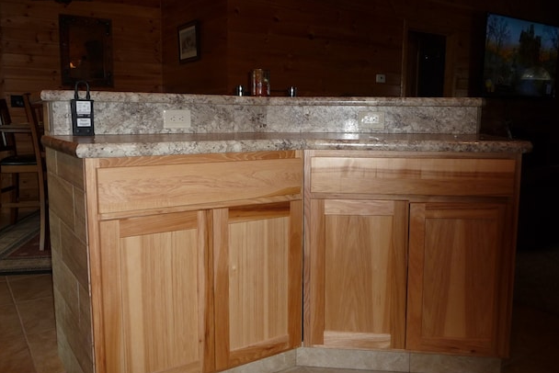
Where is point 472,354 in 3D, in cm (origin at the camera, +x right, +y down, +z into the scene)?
(74, 64, 186)

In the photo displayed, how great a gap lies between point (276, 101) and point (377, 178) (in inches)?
26.3

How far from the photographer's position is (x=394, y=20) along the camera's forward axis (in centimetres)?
566

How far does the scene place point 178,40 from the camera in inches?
212

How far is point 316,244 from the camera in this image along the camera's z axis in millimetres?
1842

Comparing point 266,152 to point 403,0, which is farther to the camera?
point 403,0

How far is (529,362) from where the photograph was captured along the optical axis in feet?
6.62

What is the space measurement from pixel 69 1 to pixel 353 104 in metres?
3.49

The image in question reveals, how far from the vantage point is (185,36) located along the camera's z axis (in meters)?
5.20

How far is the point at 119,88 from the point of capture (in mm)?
5750

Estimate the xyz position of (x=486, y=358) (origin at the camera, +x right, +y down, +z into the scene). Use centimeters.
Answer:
(81, 67, 190)

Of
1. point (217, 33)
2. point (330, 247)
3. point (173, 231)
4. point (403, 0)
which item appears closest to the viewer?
point (173, 231)

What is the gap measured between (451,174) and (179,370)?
3.85 feet

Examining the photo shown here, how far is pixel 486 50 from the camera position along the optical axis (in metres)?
6.39

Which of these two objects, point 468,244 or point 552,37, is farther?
point 552,37

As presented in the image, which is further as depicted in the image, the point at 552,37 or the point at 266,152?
the point at 552,37

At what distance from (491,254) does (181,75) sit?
4.33m

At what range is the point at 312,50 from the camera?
16.5 feet

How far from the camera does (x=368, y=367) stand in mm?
1946

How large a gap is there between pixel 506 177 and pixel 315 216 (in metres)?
0.70

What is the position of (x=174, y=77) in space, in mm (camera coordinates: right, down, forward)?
(-1207, -1250, 5609)

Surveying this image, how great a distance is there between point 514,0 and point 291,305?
22.3 feet

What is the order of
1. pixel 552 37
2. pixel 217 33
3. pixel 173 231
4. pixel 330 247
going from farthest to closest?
1. pixel 552 37
2. pixel 217 33
3. pixel 330 247
4. pixel 173 231
